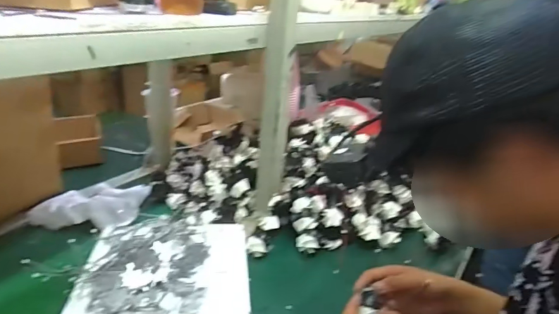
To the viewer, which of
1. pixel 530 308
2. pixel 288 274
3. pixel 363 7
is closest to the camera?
pixel 530 308

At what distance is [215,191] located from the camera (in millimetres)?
819

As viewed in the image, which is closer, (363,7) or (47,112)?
(47,112)

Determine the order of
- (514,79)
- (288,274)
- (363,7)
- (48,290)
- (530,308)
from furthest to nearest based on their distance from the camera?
(363,7), (288,274), (48,290), (530,308), (514,79)

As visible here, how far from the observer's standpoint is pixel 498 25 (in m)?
0.339

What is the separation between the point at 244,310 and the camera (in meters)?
0.584

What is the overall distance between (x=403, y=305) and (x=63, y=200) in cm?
65.0

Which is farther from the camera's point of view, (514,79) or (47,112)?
(47,112)

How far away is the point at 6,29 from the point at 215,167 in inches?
20.63

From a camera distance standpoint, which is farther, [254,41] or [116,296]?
[254,41]

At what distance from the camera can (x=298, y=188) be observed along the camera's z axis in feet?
2.740

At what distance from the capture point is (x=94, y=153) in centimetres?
102.8

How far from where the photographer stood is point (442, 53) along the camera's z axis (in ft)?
1.198

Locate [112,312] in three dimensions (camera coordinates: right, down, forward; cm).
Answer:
(-21.6, 20.0, 53.0)

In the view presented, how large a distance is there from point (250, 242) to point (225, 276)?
0.098m

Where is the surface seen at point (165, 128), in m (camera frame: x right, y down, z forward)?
(-0.283, -0.073, 0.984)

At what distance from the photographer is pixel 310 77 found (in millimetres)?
2054

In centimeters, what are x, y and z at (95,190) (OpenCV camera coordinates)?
(-40.0, 7.1, 87.2)

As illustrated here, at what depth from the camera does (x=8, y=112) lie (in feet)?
2.402

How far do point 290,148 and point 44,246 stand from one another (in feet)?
1.644

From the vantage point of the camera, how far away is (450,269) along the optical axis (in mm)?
781

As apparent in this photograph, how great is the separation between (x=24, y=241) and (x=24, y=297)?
183 mm

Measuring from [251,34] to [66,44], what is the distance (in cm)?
30.6
